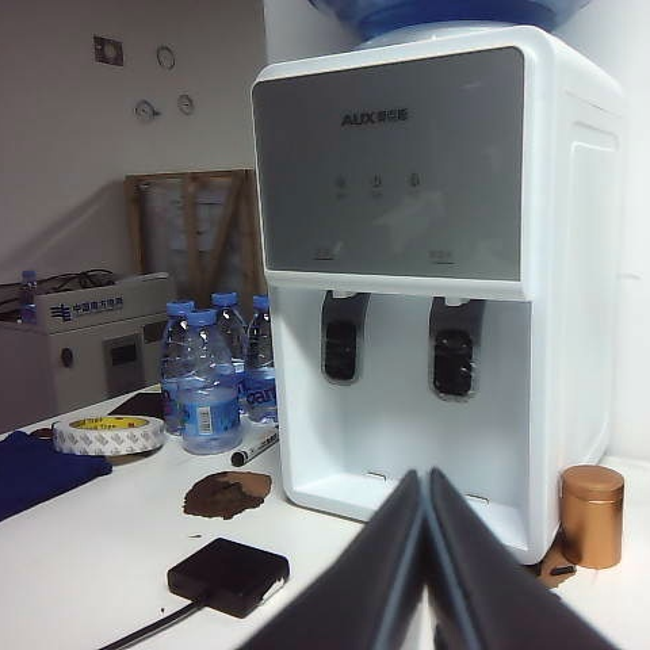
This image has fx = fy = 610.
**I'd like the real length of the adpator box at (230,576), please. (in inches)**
At its longest, the adpator box at (230,576) measures roughly 3 inches.

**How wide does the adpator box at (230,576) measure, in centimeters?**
The physical width of the adpator box at (230,576) comes out to 5 centimeters.

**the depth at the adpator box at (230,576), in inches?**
The camera sees the adpator box at (230,576) at a depth of 17 inches.

